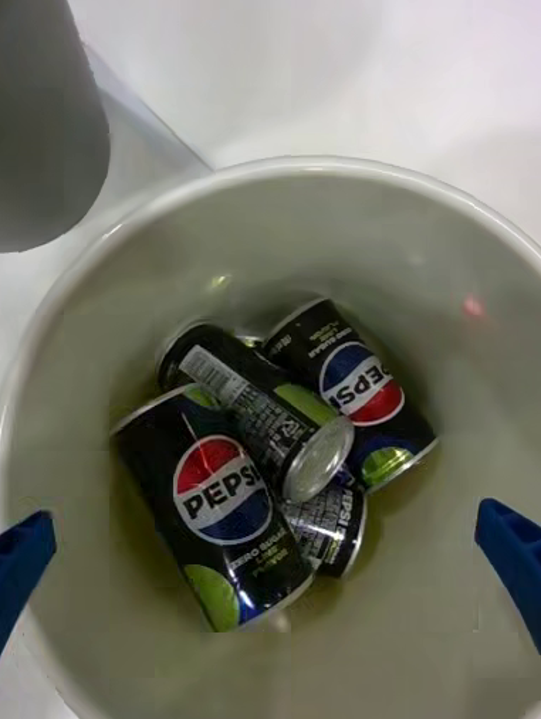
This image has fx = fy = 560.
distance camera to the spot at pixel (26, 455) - 18.4 centimetres.
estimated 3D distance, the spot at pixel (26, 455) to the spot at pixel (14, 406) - 2.0 centimetres.
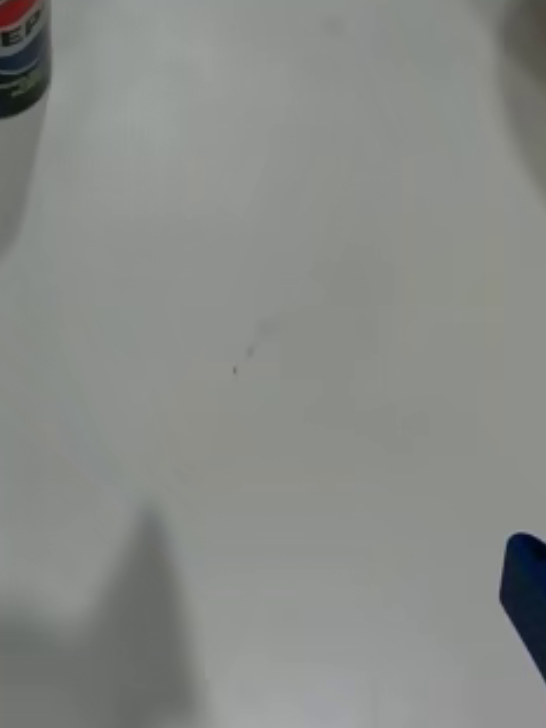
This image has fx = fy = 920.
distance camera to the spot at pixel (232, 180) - 37.4 centimetres.
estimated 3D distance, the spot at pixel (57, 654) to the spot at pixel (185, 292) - 13.9 centimetres.
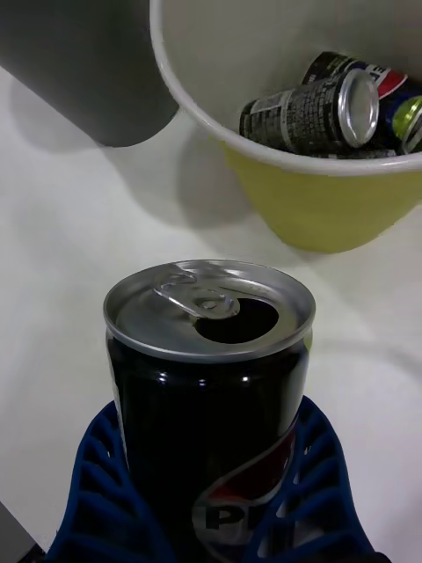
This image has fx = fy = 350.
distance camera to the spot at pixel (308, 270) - 35.5 centimetres.
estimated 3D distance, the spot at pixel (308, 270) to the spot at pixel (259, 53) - 19.9 centimetres.
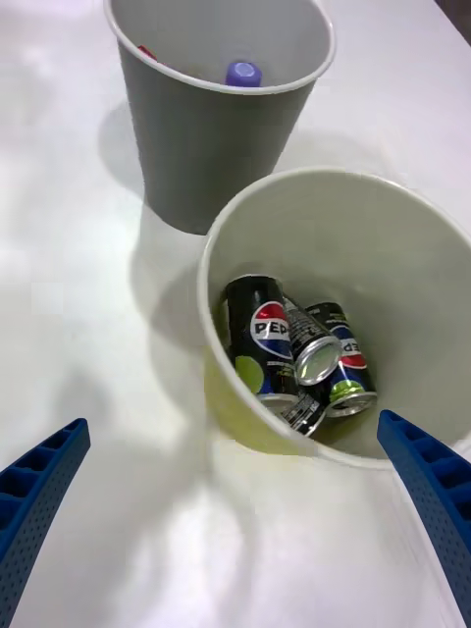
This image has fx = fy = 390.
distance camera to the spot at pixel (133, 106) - 36.6 centimetres.
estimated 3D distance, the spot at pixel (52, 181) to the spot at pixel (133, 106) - 19.8 centimetres.
